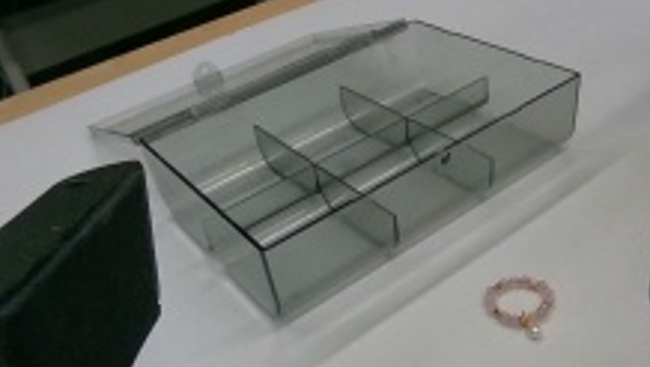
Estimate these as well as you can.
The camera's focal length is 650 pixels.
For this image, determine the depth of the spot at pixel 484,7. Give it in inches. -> Estimated at 21.0 in.
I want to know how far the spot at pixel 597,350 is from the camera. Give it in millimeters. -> Somewhere near 230 mm.
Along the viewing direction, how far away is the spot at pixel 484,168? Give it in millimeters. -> It's about 299 mm away.
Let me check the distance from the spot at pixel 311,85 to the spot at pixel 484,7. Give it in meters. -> Estimated: 0.228 m.
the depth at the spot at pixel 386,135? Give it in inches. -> 14.2 in or so.
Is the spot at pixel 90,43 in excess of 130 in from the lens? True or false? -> False.
